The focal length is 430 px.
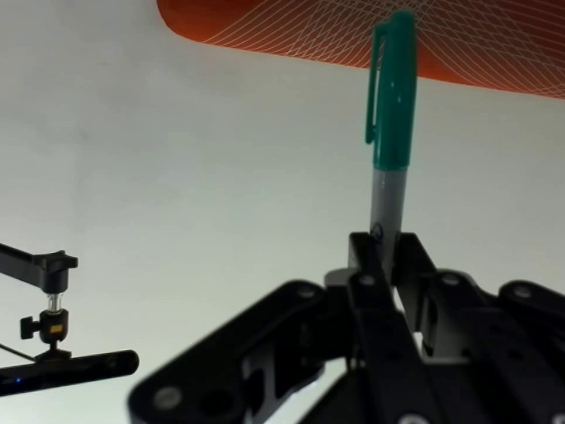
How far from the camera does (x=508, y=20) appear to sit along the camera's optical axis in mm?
741

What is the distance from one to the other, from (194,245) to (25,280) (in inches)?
22.35

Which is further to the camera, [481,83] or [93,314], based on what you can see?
[93,314]

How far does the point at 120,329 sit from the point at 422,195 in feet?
2.674

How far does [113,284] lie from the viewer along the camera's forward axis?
3.484 ft

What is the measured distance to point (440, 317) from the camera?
0.113m

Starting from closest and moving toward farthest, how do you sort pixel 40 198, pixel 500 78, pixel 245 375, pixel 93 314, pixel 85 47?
pixel 245 375, pixel 500 78, pixel 85 47, pixel 40 198, pixel 93 314

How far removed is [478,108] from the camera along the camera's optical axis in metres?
0.987

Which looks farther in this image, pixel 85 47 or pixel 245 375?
pixel 85 47

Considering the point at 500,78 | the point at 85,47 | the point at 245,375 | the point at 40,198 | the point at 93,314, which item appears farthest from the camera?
the point at 93,314

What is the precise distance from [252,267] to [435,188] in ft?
1.592

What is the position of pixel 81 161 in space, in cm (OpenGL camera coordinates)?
(-44.3, 11.1, -98.0)

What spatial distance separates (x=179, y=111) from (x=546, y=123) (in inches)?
33.91

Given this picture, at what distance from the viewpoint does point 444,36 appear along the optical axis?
0.769m

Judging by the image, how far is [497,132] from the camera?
39.58 inches

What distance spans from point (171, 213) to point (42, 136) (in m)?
0.315

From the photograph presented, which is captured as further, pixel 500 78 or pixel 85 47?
pixel 85 47

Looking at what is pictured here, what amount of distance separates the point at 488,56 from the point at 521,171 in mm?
378

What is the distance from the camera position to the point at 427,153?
100.9 centimetres

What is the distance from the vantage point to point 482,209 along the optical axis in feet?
3.460

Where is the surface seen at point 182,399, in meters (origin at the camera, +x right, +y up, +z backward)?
(-0.019, -0.036, -0.084)

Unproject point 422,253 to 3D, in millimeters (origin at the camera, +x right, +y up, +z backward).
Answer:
(48, -14, -146)

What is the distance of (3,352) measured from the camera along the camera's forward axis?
1085 millimetres
